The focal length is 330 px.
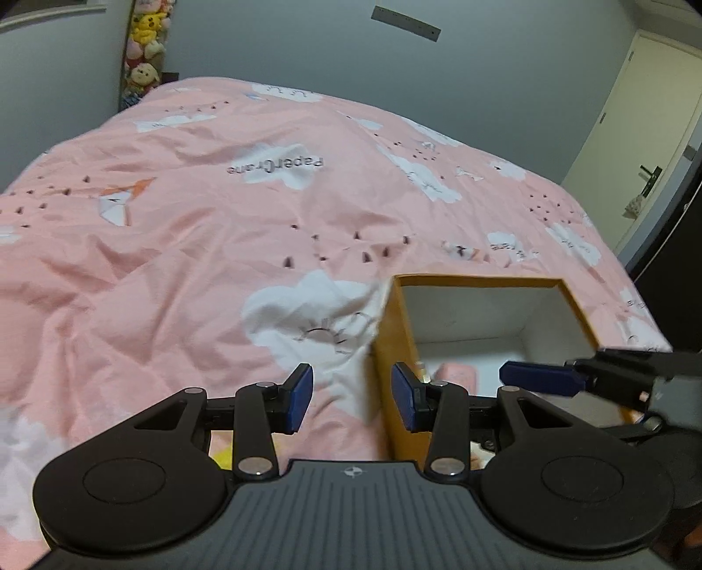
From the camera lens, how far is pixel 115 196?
35.5cm

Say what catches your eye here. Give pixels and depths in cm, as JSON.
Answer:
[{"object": "bedspread", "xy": [184, 263], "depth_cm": 30.5}]

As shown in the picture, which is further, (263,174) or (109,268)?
(263,174)

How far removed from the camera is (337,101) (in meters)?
1.04

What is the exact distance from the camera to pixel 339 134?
588mm

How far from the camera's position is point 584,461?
48mm

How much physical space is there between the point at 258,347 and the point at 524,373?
0.22m

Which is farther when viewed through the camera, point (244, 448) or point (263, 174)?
point (263, 174)

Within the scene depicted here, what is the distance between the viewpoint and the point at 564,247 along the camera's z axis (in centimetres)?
77.8

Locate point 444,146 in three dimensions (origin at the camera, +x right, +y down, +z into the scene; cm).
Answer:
(32.3, -51.2, 104.0)

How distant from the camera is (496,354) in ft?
1.24

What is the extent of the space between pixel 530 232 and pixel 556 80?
6.002ft

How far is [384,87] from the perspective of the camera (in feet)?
5.59

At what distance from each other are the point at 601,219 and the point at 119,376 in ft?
8.43

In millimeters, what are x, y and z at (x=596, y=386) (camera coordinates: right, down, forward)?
(135, 52, 139)

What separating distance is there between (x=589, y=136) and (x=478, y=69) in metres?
1.10

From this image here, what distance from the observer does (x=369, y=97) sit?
1749mm

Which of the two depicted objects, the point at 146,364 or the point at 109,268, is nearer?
the point at 146,364
